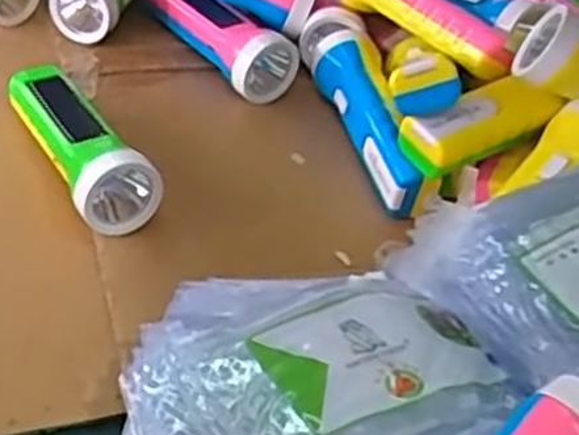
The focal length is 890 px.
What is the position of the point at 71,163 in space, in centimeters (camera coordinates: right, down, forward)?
(-14.3, -3.5, 56.8)

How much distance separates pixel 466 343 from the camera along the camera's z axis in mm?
452

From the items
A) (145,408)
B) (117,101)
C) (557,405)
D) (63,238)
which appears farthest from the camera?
(117,101)

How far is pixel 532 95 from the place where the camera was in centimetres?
61.7

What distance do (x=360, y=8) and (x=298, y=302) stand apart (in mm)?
325

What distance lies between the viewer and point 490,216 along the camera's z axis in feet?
1.651

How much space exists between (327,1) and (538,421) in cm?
46.7

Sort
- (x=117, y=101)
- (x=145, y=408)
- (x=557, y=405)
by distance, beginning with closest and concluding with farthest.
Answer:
(x=557, y=405) < (x=145, y=408) < (x=117, y=101)

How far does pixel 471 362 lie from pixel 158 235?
0.788ft

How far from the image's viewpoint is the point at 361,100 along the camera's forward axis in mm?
667

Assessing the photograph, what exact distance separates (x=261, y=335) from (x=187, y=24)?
365 mm

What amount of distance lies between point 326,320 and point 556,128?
0.238 meters

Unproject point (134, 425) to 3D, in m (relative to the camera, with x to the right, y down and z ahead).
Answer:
(-0.075, 0.100, 0.424)

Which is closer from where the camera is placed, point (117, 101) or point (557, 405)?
point (557, 405)

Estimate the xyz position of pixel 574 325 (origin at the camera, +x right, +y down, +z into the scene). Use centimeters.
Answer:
(13.3, 5.1, 44.2)

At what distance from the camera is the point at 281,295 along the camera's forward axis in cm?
48.8

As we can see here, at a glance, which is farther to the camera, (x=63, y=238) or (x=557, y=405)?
(x=63, y=238)

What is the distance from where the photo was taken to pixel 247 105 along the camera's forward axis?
2.232 feet

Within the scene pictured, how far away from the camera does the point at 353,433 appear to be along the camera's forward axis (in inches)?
15.56

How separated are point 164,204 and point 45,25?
0.231m

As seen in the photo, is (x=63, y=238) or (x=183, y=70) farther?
(x=183, y=70)

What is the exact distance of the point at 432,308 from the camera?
47.6 centimetres

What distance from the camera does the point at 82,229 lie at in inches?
22.90
